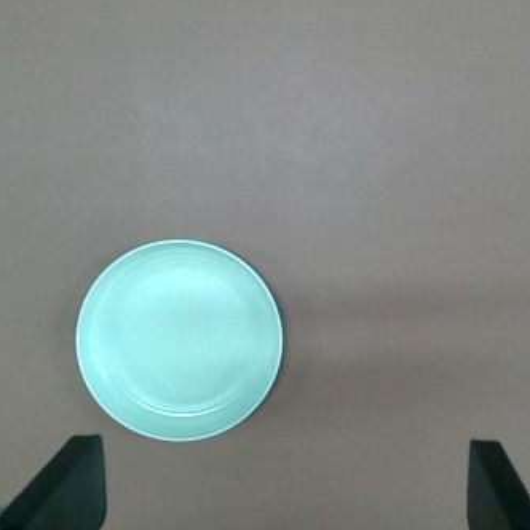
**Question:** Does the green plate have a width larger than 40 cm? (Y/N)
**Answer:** N

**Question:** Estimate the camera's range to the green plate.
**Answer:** 61.8 cm

